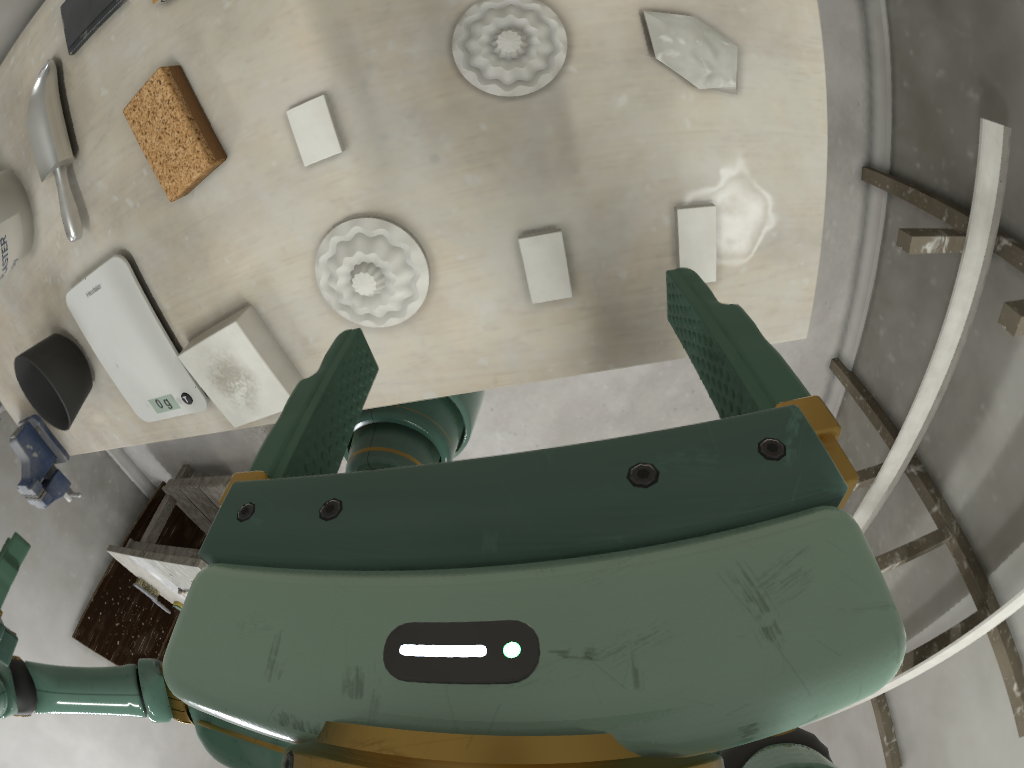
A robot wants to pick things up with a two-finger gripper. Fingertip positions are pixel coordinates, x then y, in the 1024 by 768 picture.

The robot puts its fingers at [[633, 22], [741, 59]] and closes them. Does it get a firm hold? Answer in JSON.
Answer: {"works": true}

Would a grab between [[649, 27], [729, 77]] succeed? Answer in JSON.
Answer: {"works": false, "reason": "too_narrow"}

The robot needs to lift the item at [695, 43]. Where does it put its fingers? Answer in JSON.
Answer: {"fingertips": [[692, 5], [694, 102]]}

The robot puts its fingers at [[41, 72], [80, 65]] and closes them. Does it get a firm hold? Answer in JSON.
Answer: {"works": false, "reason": "off_balance"}

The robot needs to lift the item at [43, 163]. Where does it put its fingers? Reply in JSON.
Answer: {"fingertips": [[53, 185], [84, 154]]}

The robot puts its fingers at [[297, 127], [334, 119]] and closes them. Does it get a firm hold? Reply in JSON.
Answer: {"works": false, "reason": "too_narrow"}

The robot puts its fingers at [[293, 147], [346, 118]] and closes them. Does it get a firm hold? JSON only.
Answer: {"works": true}

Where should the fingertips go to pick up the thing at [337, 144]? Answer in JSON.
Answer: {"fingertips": [[287, 142], [349, 116]]}

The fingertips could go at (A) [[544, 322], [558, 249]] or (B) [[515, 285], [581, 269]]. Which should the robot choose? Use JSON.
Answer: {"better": "B", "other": "finger_hits_object"}

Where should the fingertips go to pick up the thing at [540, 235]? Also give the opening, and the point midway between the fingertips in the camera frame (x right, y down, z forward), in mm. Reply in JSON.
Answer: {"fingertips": [[512, 270], [579, 259]], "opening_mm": 56, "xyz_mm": [28, -98, 346]}

